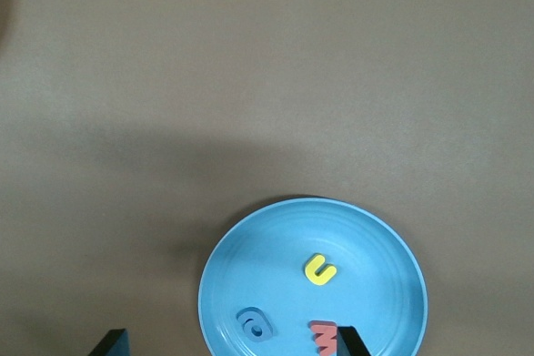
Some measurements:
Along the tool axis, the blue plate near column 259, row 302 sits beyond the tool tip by 0.160 m.
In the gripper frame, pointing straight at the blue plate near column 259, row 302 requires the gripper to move down.
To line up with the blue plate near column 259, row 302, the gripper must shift right.
